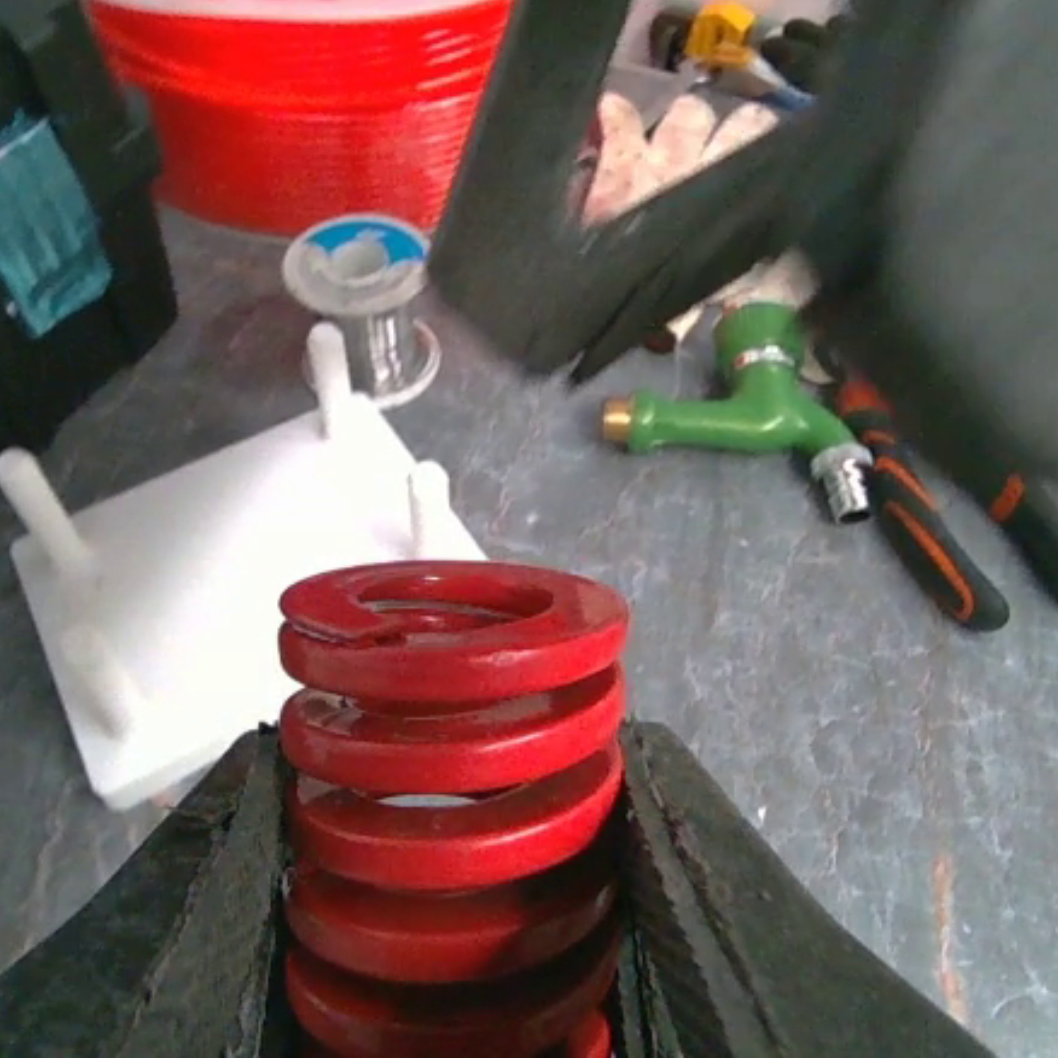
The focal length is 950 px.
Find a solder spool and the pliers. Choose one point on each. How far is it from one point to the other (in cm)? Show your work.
Solder spool: pixel (358, 266), depth ≈ 41.2 cm
Pliers: pixel (1018, 503), depth ≈ 37.9 cm
Gap in the image plane ≈ 29.0 cm
Depth gap = 41.2 − 37.9 = 3.3 cm
Total distance = √(gap in the image plane² + depth gap²) = √(29.0² + 3.3²) = 29.2 cm
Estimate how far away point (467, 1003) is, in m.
0.078
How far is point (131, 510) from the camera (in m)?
0.394
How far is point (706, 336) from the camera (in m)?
0.470
